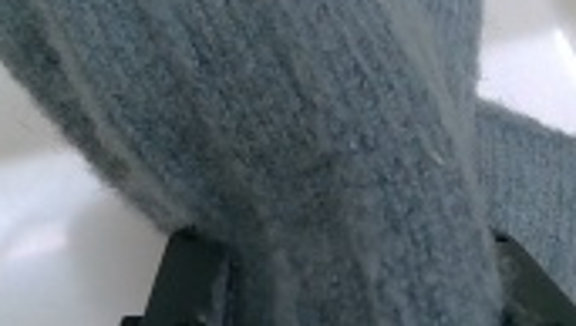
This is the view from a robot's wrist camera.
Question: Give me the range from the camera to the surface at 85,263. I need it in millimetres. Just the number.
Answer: 178

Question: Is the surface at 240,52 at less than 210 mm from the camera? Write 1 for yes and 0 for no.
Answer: 1

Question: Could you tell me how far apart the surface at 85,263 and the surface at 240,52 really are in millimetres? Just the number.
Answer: 106

